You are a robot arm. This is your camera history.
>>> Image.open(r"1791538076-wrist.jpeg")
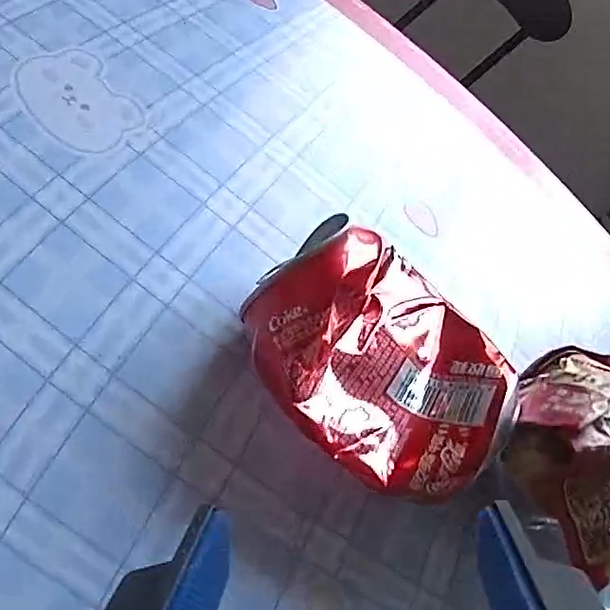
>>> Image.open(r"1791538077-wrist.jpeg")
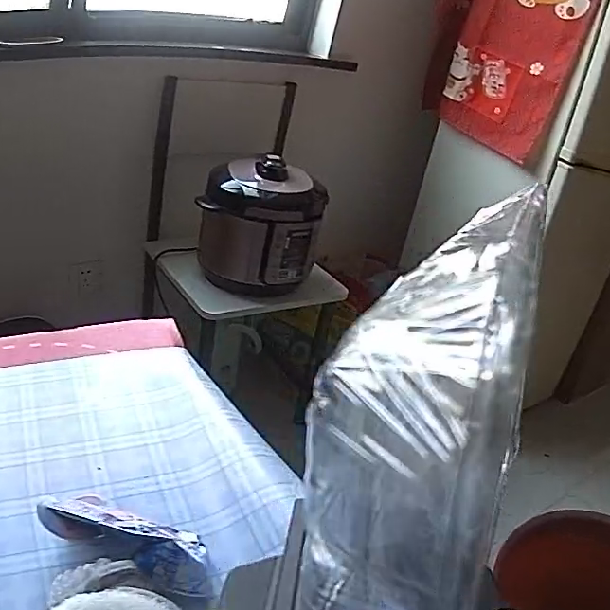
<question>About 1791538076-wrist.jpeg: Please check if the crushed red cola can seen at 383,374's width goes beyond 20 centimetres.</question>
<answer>No.</answer>
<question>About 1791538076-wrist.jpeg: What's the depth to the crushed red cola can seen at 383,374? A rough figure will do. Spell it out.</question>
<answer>Twenty centimetres.</answer>
